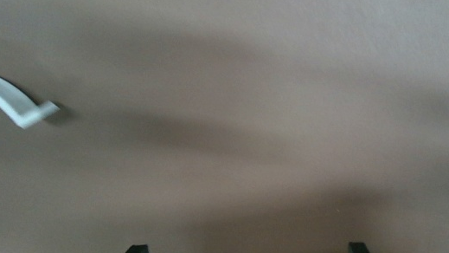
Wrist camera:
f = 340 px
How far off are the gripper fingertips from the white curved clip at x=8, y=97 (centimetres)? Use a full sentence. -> Measured at the fingertips, my distance to the white curved clip at x=8, y=97 is 27.6 cm.
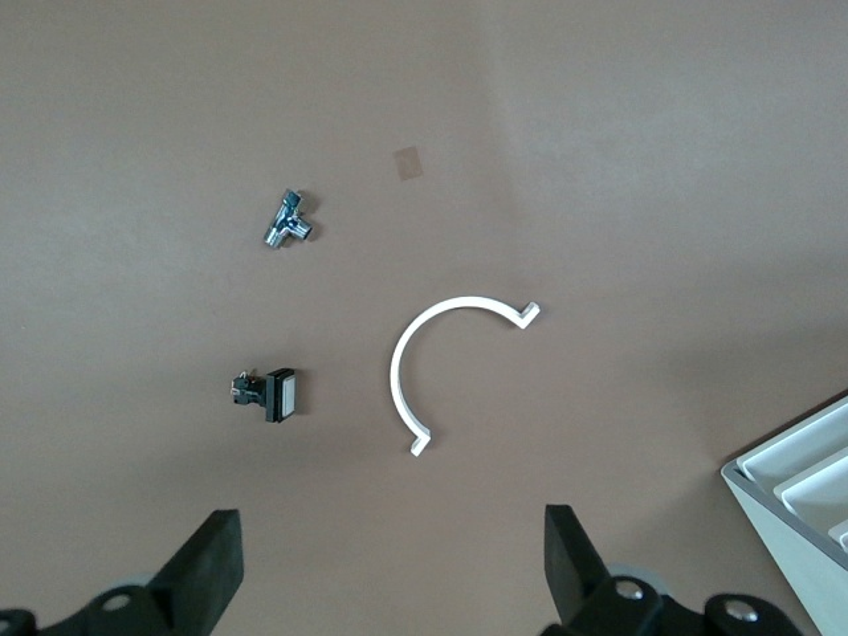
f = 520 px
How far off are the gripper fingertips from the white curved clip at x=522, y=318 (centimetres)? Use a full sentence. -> Measured at the fingertips, my distance to the white curved clip at x=522, y=318 is 37.2 cm.
